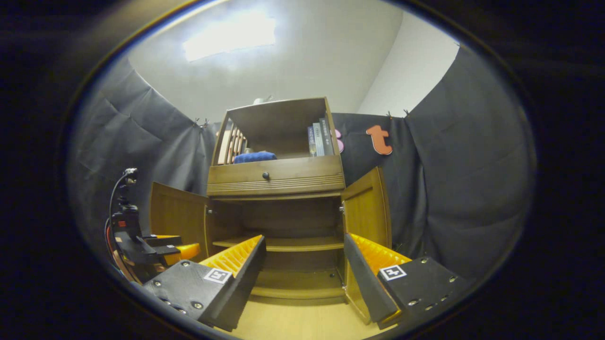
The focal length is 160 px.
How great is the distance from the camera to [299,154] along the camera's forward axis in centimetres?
105.1

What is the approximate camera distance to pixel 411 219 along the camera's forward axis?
83.8cm

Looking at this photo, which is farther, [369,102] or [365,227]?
[369,102]

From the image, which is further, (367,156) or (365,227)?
(367,156)

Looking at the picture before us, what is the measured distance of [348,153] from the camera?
1.070 meters

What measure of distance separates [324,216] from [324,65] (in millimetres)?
2495

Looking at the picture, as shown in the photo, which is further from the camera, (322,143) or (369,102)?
(369,102)

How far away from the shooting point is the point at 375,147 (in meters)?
1.069

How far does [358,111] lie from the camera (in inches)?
109.00

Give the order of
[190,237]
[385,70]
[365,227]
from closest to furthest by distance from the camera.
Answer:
[365,227] < [190,237] < [385,70]

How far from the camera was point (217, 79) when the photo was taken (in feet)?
5.739

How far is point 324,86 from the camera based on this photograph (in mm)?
2285

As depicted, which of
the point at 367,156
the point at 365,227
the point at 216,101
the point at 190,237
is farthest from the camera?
the point at 216,101

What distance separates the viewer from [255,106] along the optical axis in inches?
32.21

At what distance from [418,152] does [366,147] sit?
494 millimetres

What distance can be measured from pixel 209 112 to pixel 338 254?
3.236 meters

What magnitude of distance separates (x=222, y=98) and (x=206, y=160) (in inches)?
75.70

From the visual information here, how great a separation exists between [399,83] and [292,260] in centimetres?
241.4

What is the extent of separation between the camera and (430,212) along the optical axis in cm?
79.3

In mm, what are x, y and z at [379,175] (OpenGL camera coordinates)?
(133, -4, -241)

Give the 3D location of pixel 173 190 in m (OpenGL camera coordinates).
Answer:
(-0.454, -0.065, -0.383)

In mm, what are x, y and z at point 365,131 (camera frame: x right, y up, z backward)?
(507, 399, -1131)

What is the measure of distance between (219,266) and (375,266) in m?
0.114
